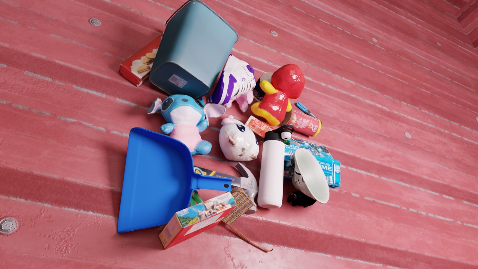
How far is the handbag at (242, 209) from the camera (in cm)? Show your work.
Edges: (235, 187), (265, 252)
True size ≈ 18.6 cm
Size in pixels = sqrt((265 - 235)^2 + (252 - 187)^2) = 72 px
Focal length ≈ 340 px
Depth = focal length * true size / size in pixels = 340 * 18.6 / 72 = 87.8 cm
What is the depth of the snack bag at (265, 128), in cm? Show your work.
Edges: (247, 120), (290, 144)
True size ≈ 15.8 cm
Size in pixels = sqrt((290 - 247)^2 + (144 - 120)^2) = 49 px
Depth = focal length * true size / size in pixels = 340 * 15.8 / 49 = 109.6 cm
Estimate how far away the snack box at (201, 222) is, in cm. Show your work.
Edges: (159, 236), (235, 201)
True size ≈ 19.2 cm
Size in pixels = sqrt((235 - 159)^2 + (236 - 201)^2) = 84 px
Depth = focal length * true size / size in pixels = 340 * 19.2 / 84 = 77.7 cm
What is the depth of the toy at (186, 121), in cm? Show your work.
Edges: (147, 113), (225, 109)
True size ≈ 21.8 cm
Size in pixels = sqrt((225 - 147)^2 + (113 - 109)^2) = 78 px
Depth = focal length * true size / size in pixels = 340 * 21.8 / 78 = 95.0 cm
